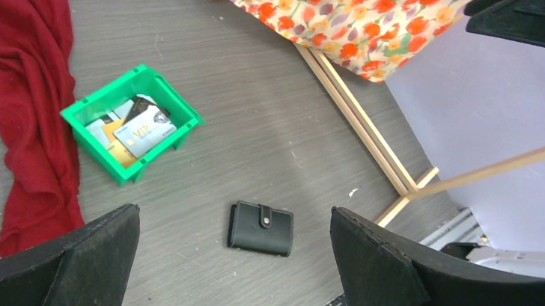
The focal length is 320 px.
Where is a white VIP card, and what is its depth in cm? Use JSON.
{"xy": [141, 134], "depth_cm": 49.8}
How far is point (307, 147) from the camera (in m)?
0.652
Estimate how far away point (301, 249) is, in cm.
56.6
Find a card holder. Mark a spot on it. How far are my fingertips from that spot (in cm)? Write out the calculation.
Where the fingertips would meet: at (234, 209), depth ≈ 14.9 cm
Card holder: at (260, 224), depth ≈ 52.4 cm
Forward = object depth − fingertip depth = 52.4 − 14.9 = 37.5 cm
Right of the fingertips ≈ 3.6 cm
Down from the fingertips ≈ 7.0 cm
Straight-line distance = √(forward² + right² + down²) = √(37.5² + 3.6² + 7.0²) = 38.3 cm
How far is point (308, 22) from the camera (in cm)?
63.2
